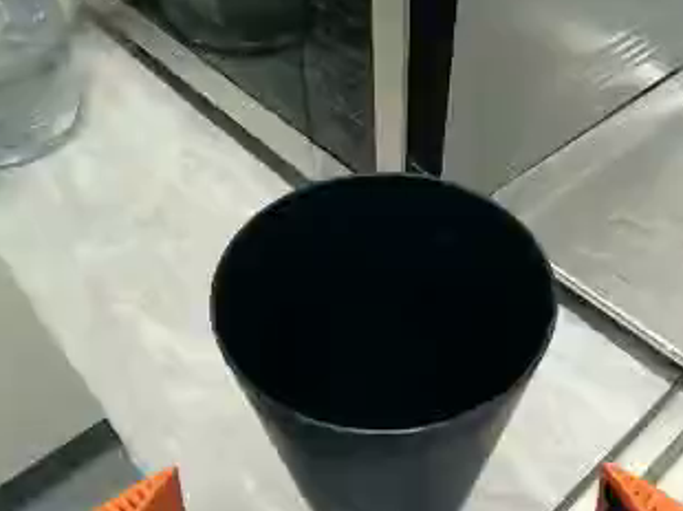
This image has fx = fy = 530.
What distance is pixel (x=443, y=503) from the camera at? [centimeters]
15.6 centimeters from the camera.
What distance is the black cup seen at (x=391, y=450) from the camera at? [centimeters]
11.2 centimeters from the camera.
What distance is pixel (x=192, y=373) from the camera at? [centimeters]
32.2 centimeters from the camera.
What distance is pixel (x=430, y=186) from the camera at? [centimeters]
16.3 centimeters from the camera.
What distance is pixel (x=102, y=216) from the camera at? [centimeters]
42.6 centimeters from the camera.
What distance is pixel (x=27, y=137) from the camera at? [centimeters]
46.9 centimeters from the camera.
